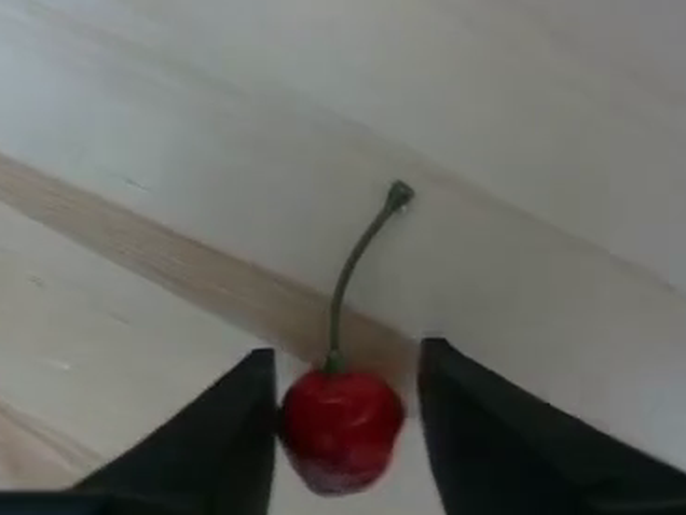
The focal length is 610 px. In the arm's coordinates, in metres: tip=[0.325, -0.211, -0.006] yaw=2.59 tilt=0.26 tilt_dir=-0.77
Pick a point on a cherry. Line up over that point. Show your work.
Cherry: at (340, 430)
Where the gripper would land: (343, 372)
Error right in the image ≈ 0.002 m
Error up in the image ≈ -0.001 m
Image right, in the arm's axes = (cos(yaw), sin(yaw)) = (cos(2.59), sin(2.59)) = (-0.852, 0.524)
Image up, in the arm's axes = (-sin(yaw), cos(yaw)) = (-0.524, -0.852)
Move = error right * image right + error up * image up = 0.002 * (-0.852, 0.524) + (-0.001) * (-0.524, -0.852) = (-0.001, 0.002) m
Target = tip + move = (0.325, -0.211) + (-0.001, 0.002) = (0.324, -0.209) m
Length of the move = sqrt((-0.001)^2 + 0.002^2) = 0.002 m
Lined up before the move (within 0.02 m)? 0.002 < 0.02, so yes
